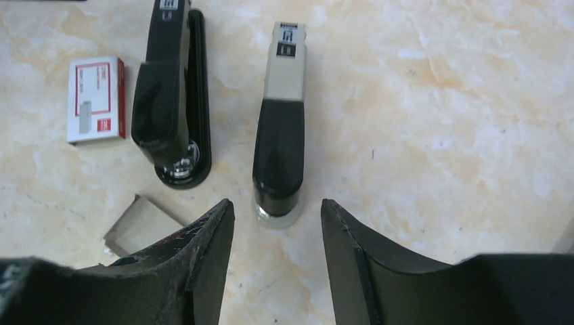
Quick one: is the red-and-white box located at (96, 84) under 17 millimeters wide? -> No
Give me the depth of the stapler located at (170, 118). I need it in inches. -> About 6.6 inches.
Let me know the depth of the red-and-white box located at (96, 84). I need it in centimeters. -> The depth is 22.7 centimeters.
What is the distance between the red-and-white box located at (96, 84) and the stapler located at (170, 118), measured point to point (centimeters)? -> Approximately 10.6 centimeters.
